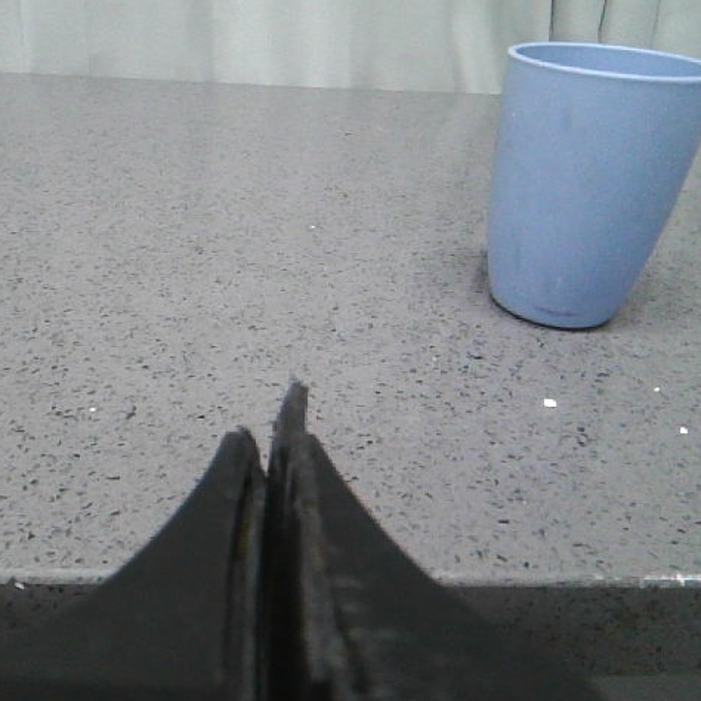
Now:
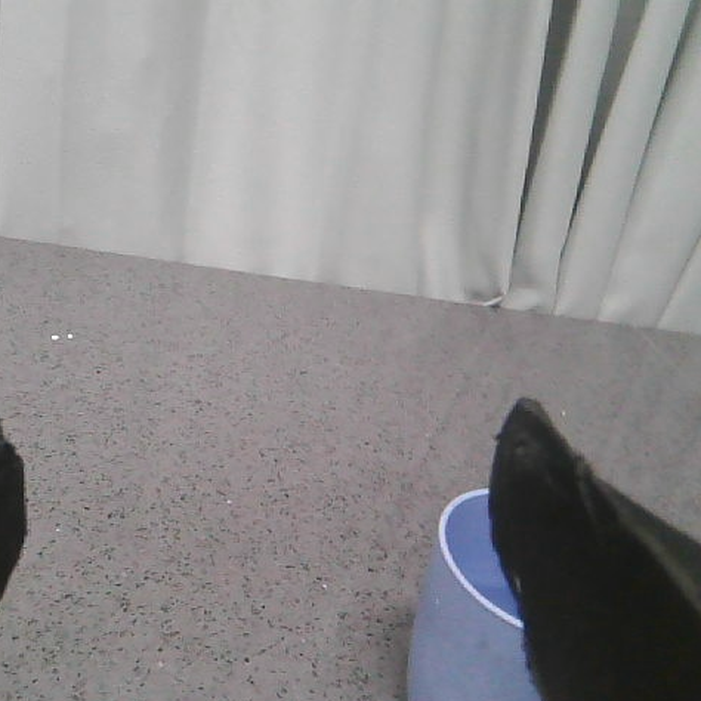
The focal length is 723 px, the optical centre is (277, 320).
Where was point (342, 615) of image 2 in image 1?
[414, 253]
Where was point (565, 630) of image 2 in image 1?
on the gripper
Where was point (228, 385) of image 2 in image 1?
[274, 144]
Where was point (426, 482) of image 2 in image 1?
[486, 186]
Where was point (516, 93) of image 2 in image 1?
out of view
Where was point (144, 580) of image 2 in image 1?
[213, 239]
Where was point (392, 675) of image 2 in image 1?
[472, 281]
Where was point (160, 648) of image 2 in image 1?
[237, 272]
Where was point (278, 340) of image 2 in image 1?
[319, 120]
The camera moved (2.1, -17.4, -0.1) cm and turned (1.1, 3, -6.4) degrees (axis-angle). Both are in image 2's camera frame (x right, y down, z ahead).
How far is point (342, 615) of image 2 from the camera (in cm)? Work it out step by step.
Same point in image 1: (414, 253)
Lens distortion: small
Corrected for the turn = (414, 253) rotated by (-1.1, -3, 6.4) degrees = (381, 281)
Disparity in y = 281 - 615 = -334 px
Pixels from centre = 281 - 320 = -39 px
Depth = (focal length * move down - pixels from centre * move ahead) / disparity = (723 * (-17.4) - (-39) * (-0.1)) / (-334) = (-12580.2 - 3.9) / (-334) = -12584.1 / (-334) = 37.7 cm
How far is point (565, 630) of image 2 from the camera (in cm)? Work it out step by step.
Same point in image 1: it moves with the camera, so can't triangulate
Depth by eye: about 8.5 cm
